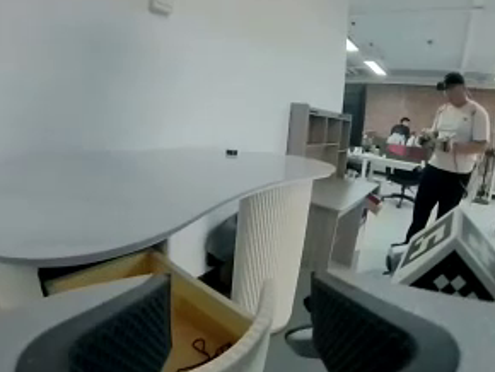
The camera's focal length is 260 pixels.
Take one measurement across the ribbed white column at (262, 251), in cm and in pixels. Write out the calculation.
Actual size: about 26.4 cm
Edges: (235, 248), (301, 257)
Apparent size = sqrt((301 - 235)^2 + (257 - 248)^2) = 67 px
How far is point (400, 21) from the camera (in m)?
3.24
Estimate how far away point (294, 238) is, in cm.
94.7
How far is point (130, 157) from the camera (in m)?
0.78
